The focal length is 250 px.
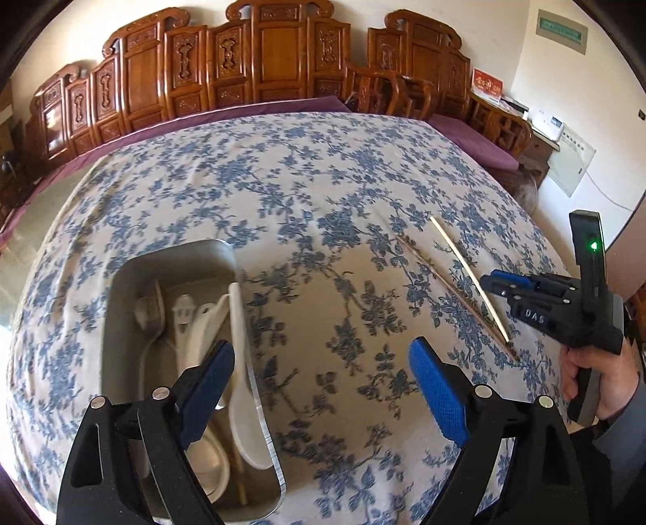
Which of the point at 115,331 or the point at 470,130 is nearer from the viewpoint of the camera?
the point at 115,331

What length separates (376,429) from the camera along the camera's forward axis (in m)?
0.17

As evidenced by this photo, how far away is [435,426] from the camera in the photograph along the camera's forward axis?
165mm

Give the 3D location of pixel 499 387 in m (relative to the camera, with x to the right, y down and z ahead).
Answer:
(0.177, 0.113, 0.183)

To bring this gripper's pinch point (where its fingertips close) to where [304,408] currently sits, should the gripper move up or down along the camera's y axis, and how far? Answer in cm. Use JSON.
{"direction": "down", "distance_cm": 6.8}

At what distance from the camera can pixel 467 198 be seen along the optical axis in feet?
1.21

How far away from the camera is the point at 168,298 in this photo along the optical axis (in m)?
0.21

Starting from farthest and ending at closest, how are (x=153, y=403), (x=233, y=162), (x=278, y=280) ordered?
(x=233, y=162), (x=278, y=280), (x=153, y=403)

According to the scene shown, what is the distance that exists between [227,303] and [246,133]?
420mm

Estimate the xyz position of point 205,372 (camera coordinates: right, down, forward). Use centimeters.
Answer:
(-4.5, 3.8, 8.3)

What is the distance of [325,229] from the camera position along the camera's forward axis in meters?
0.29

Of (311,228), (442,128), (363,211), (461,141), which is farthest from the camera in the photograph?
(442,128)

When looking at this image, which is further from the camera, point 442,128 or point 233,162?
point 442,128

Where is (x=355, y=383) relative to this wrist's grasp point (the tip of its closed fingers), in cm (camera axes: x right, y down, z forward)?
(2.7, 5.4, 5.7)

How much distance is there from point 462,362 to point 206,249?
0.26 metres

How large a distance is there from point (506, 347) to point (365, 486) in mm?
201

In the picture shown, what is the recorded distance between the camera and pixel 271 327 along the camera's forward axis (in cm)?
21.2

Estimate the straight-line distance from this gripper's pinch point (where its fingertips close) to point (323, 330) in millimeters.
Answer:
84

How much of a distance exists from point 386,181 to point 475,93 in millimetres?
1535

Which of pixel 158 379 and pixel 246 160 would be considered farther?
pixel 246 160

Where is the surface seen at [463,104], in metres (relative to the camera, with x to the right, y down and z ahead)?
(0.895, -1.082, 1.114)

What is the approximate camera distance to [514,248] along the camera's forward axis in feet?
1.01

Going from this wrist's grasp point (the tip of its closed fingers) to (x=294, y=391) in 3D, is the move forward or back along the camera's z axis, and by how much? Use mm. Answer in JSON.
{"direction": "forward", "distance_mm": 50}

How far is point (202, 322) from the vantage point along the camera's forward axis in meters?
0.19

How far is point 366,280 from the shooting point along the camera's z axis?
250 millimetres

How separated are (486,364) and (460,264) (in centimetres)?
12.9

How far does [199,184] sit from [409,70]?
1.36 m
